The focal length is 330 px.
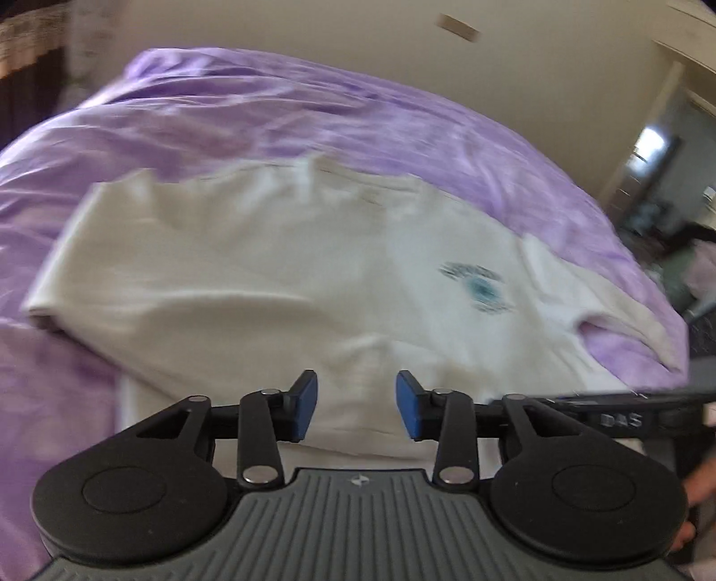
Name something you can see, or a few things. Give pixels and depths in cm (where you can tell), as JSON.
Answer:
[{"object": "open doorway", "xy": [649, 179]}, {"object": "purple bedspread", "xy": [269, 112], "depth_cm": 48.4}, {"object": "cream T-shirt", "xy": [269, 277], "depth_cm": 27.6}]

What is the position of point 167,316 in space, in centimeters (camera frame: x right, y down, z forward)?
(-12.8, 1.2, 19.7)

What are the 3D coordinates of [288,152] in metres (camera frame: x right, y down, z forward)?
(-0.098, -0.203, 0.425)

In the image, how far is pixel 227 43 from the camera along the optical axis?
1.241 meters

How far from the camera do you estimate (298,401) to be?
0.099m

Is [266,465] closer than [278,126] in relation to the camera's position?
Yes

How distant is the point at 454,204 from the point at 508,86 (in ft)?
5.981

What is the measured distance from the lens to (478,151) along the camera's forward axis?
2.529ft

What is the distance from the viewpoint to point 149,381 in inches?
6.24

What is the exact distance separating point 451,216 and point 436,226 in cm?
5.0

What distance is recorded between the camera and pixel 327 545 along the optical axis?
0.140 ft

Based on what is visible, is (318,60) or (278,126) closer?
(278,126)

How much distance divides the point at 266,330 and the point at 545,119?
2416mm

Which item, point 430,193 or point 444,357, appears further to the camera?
point 430,193

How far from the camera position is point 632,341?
346 mm

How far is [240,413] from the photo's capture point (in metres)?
0.085

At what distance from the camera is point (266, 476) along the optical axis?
0.195 feet

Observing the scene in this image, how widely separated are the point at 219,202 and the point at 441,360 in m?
0.269
